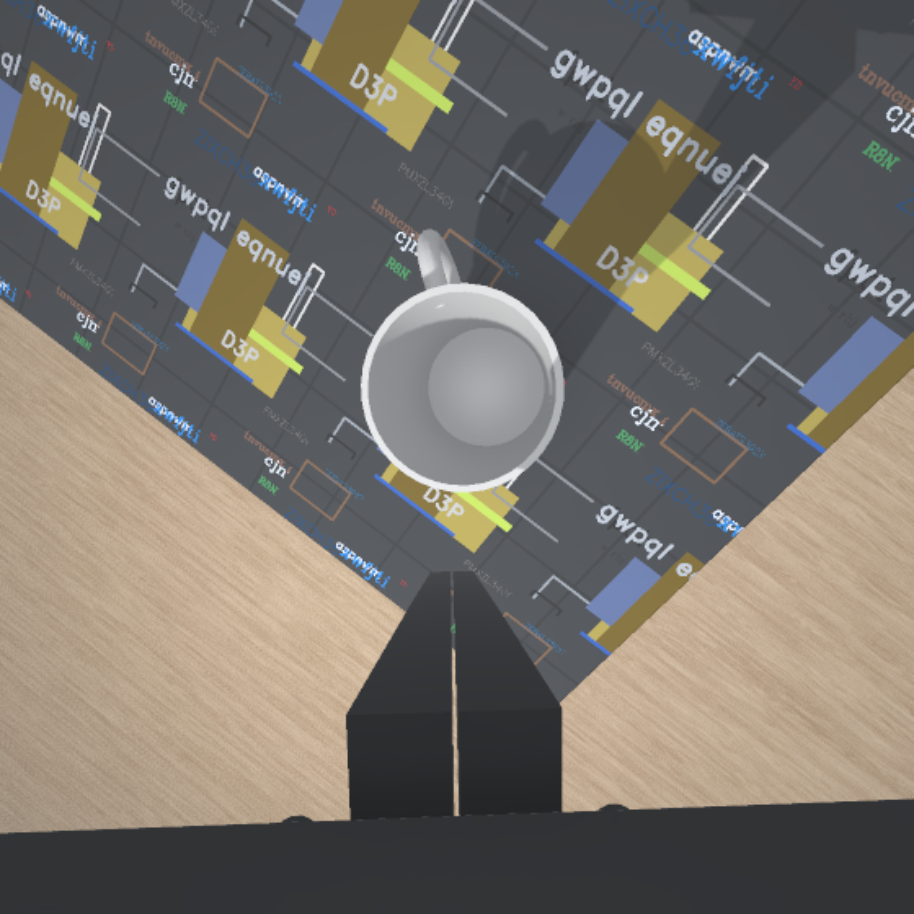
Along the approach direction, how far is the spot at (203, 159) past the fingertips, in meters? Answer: approx. 0.156 m
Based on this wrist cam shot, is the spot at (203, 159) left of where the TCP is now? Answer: yes
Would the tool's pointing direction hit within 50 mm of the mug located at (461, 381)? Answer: no
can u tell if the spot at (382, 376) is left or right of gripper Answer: left
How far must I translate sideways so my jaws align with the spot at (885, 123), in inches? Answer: right: 8.8 in
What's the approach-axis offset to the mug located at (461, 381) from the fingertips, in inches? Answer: approx. 5.3 in
